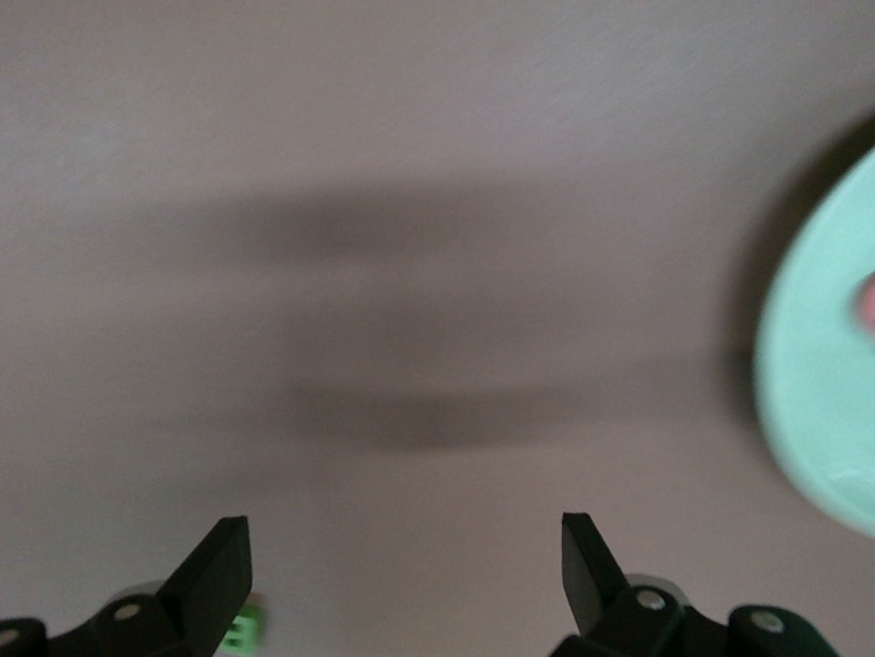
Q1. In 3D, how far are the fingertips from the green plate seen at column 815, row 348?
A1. 0.183 meters

